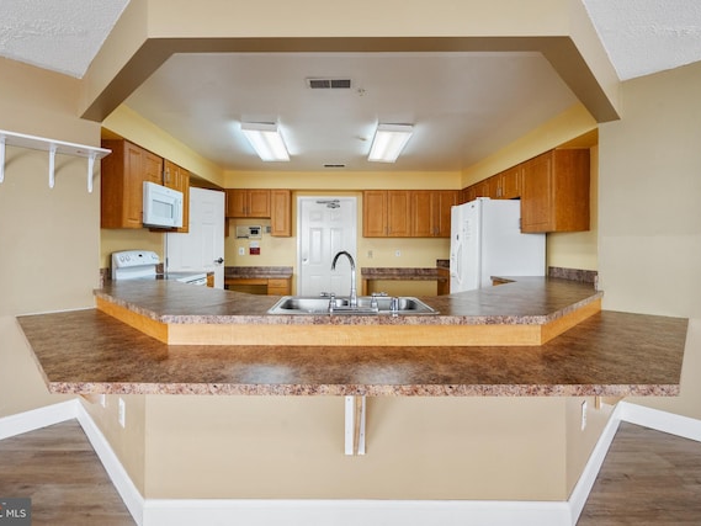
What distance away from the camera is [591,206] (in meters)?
3.51

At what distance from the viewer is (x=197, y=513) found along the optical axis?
68.5 inches

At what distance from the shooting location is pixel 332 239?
6.13 metres

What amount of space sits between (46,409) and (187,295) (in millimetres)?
1371

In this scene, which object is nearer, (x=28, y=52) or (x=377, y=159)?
(x=28, y=52)

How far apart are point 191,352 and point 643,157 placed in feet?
10.3

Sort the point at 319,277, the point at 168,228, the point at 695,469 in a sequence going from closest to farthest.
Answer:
1. the point at 695,469
2. the point at 168,228
3. the point at 319,277

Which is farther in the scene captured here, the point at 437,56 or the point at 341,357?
the point at 437,56

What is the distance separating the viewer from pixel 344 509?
1774mm

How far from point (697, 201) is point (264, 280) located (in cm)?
499

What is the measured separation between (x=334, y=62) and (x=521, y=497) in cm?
259

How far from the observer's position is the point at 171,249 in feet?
14.8

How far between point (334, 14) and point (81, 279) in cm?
251

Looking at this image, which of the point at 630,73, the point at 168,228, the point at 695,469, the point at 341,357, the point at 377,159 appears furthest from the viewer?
the point at 377,159

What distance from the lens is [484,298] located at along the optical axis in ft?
7.69

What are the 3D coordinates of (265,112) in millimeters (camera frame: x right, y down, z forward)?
(-740, -1302, 3346)

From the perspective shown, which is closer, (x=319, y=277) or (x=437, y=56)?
(x=437, y=56)

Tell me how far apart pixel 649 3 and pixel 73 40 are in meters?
3.10

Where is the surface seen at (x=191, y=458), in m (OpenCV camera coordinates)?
(-0.73, 0.89, 1.76)

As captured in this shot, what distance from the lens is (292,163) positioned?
5.27 meters

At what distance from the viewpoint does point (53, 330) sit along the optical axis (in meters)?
2.04

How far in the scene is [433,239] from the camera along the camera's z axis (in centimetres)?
619

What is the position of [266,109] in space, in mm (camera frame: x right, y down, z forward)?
(-710, -1300, 3260)
